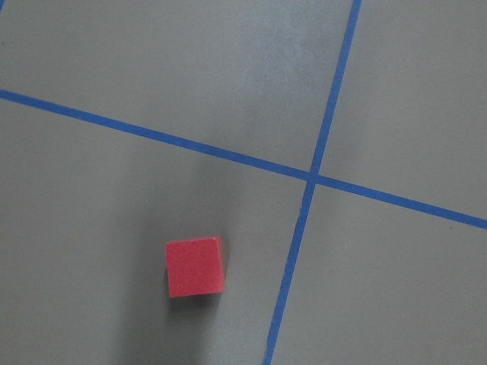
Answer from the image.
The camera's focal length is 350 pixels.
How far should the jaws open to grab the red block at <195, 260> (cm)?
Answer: 5.1
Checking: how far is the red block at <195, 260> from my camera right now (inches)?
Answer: 12.8
